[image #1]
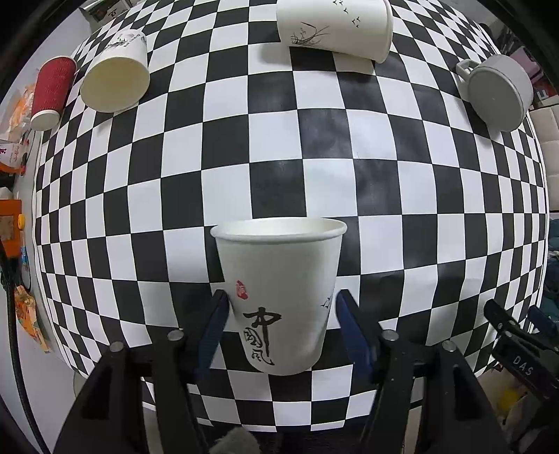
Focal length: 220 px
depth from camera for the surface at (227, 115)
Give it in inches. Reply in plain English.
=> Close to 5.6 in.
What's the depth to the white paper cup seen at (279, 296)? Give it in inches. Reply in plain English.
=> Depth: 3.5 in.
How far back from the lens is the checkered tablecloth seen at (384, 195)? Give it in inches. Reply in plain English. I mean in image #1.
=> Its depth is about 5.4 in.
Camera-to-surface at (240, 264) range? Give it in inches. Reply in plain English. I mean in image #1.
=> Looks like 3.5 in.
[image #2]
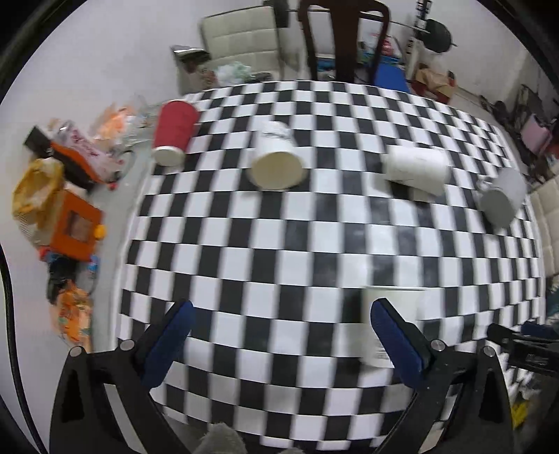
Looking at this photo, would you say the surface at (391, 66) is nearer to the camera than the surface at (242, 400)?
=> no
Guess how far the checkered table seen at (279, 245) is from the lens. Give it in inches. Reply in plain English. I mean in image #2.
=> Its depth is about 12.5 in.
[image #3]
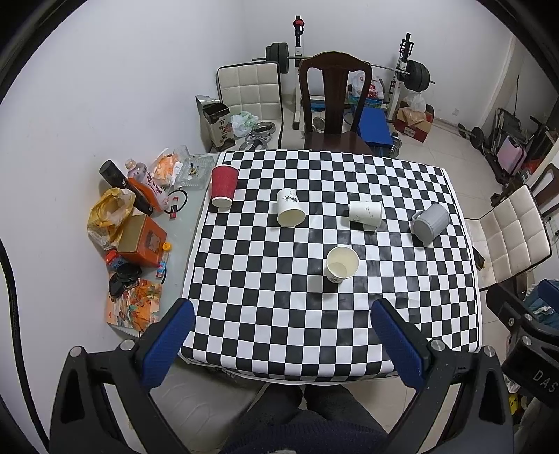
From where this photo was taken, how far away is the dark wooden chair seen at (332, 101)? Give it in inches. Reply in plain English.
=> Approximately 44.2 in.
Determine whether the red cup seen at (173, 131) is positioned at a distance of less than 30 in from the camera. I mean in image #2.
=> yes
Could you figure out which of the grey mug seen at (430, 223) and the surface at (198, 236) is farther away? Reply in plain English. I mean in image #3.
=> The surface at (198, 236) is deeper.
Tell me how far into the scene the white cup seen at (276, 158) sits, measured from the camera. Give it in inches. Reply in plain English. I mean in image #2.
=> Approximately 11.4 in.
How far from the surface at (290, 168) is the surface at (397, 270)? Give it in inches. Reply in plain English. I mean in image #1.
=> About 4.2 in apart.
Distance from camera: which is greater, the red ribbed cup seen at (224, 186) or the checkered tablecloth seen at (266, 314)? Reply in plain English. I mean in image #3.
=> The red ribbed cup sits farther back.
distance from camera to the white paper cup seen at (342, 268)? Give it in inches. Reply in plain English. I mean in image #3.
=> I'd say 18.3 in.
